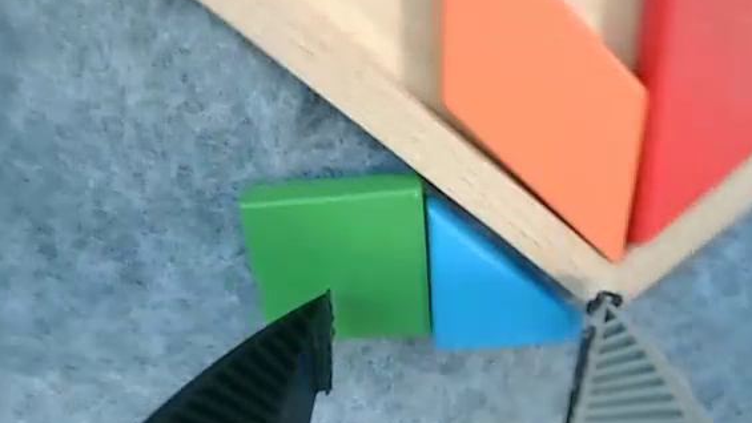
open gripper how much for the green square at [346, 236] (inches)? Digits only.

1.4

